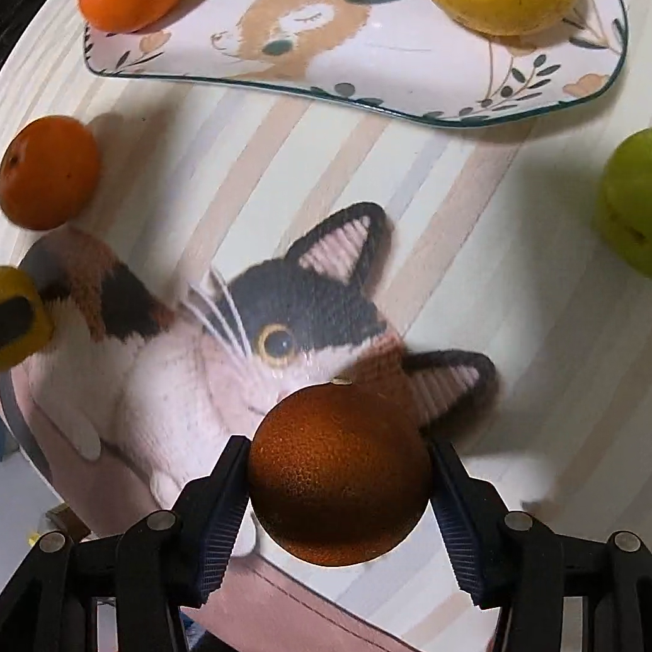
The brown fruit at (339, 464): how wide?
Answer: 4.8 centimetres
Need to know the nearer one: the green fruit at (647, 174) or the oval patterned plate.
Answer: The green fruit
